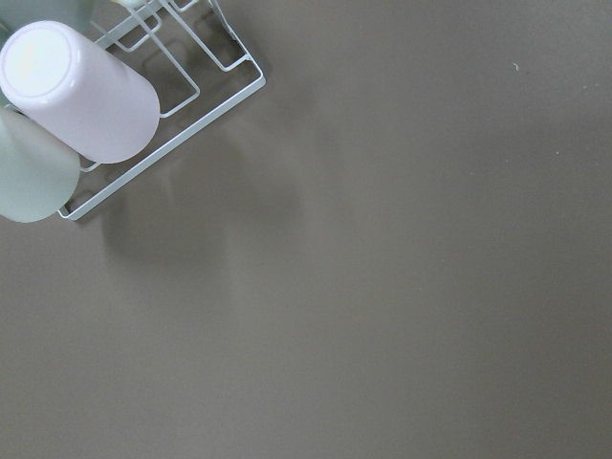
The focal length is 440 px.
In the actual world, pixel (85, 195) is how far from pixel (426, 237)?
~31.9 centimeters.
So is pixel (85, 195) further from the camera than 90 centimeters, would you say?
No.
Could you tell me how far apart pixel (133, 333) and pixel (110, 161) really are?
~16.2 centimeters.
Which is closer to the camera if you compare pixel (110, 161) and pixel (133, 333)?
Pixel (110, 161).
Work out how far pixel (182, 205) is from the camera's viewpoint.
~41.3 centimeters.
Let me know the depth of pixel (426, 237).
~38.6 centimeters.
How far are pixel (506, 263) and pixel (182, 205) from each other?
~29.2 centimeters.
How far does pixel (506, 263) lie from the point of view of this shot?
~37.7 centimeters.
